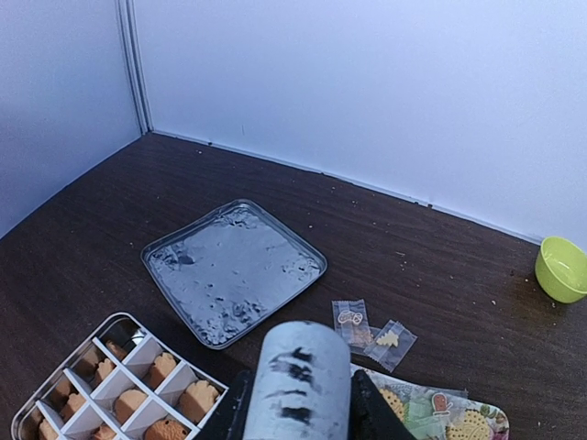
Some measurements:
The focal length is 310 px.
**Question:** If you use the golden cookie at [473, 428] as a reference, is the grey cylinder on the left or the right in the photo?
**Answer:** left

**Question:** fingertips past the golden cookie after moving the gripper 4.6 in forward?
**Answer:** yep

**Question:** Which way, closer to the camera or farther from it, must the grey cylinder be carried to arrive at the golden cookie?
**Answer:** farther

